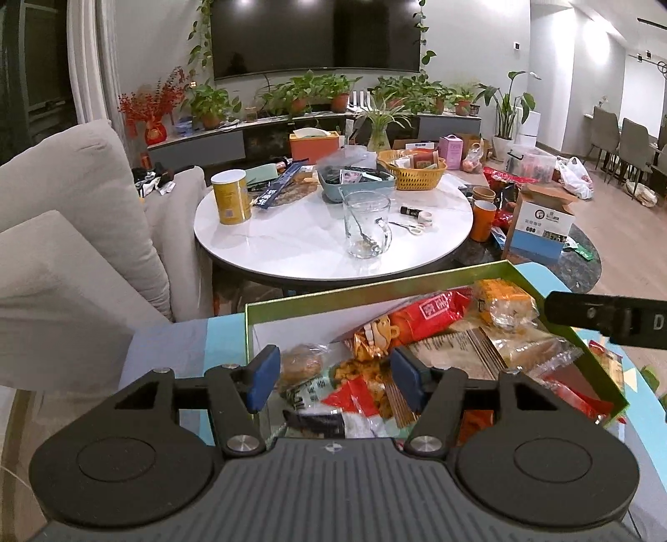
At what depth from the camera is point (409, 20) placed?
5.844ft

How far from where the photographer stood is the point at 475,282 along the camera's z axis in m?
0.295

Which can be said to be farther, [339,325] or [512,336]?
[339,325]

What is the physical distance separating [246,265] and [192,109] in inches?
70.11

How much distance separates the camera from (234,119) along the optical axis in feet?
6.161

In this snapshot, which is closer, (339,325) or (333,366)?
(333,366)

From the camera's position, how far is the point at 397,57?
197.7 centimetres

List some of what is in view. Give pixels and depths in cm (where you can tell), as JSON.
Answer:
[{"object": "glass mug", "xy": [367, 225]}, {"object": "can", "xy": [230, 196], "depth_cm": 68.4}, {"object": "green-rimmed box", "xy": [375, 288], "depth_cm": 28.1}, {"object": "snack packets", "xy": [421, 329], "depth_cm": 22.3}, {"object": "basket", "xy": [417, 171], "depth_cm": 79.7}, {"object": "round bench", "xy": [292, 246], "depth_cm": 63.8}]

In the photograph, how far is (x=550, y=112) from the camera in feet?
9.372

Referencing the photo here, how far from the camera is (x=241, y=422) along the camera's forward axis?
0.222ft

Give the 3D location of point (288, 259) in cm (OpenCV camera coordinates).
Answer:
(-8.7, -4.0, 60.5)

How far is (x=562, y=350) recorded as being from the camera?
20.2 centimetres

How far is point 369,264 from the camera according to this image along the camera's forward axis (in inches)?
22.97

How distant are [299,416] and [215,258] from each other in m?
0.536

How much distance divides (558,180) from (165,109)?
3.275m

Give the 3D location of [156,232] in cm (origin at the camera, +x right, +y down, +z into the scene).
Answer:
(-38.4, -10.3, 59.9)

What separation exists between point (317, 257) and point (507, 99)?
9.113 ft

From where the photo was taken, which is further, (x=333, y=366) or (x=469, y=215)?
(x=469, y=215)
